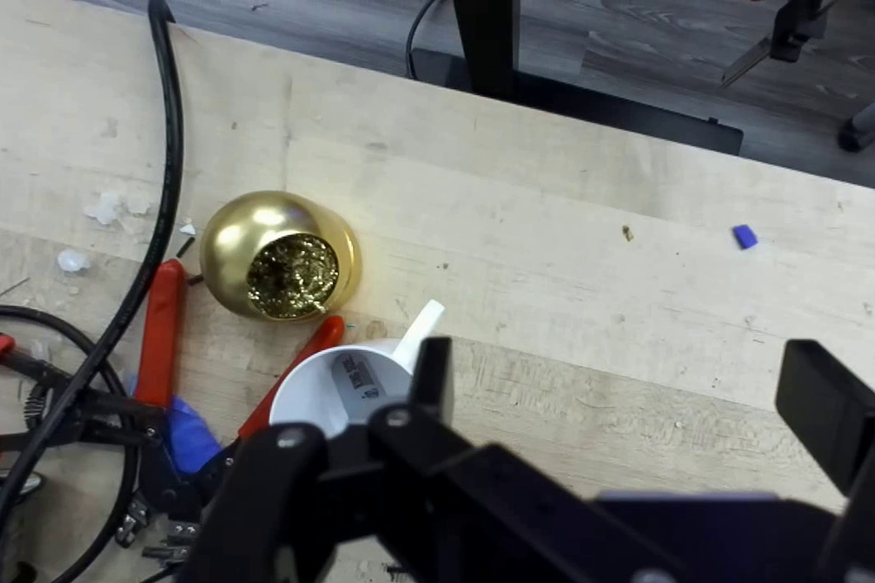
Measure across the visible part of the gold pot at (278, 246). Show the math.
Physical span ≈ 6.2 cm
Edge pixels: (280, 191), (280, 319)
Span in pixels = 319 - 191 = 128 px
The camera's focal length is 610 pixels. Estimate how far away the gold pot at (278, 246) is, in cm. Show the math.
Depth = focal length * physical span / span in pixels = 610 * 6.2 / 128 = 29.5 cm
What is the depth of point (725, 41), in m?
1.239
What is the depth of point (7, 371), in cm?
34.7
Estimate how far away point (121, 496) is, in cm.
33.3
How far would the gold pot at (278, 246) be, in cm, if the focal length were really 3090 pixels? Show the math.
Depth = focal length * physical span / span in pixels = 3090 * 6.2 / 128 = 149.7 cm
